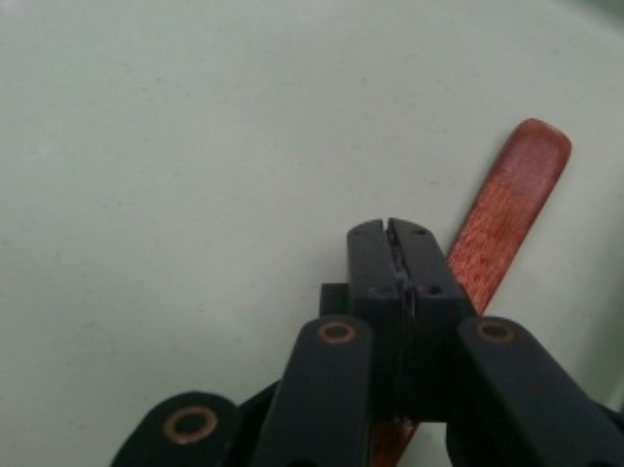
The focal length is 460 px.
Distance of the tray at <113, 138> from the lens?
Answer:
5.3 in
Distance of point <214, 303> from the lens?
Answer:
4.6 in
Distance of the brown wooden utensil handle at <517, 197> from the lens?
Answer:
4.6 in
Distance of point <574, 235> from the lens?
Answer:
4.5 in
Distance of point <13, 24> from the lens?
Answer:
5.9 in
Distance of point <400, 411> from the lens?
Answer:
3.0 in
